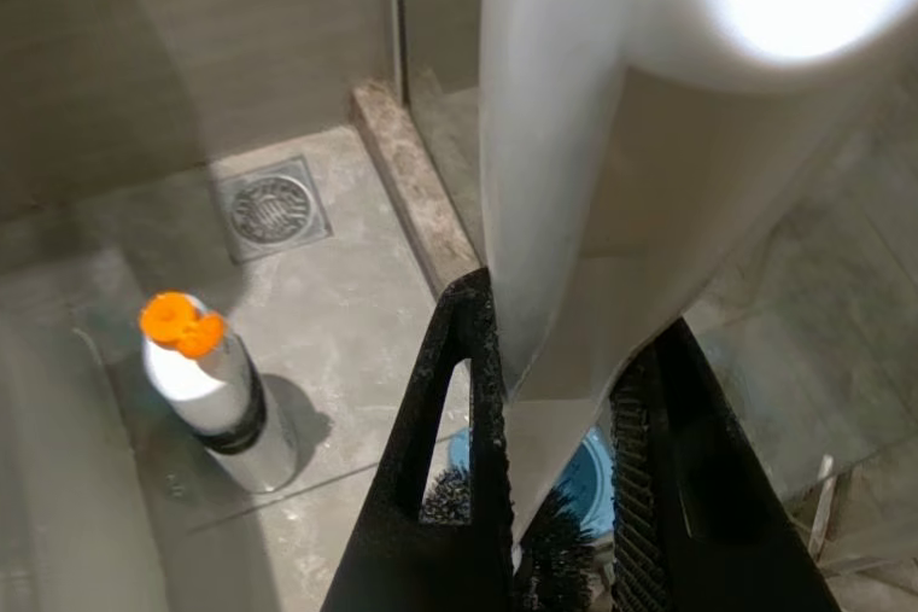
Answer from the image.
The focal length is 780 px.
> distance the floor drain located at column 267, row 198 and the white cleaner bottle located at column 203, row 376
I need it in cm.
37.1 cm
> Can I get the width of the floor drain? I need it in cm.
9.5 cm
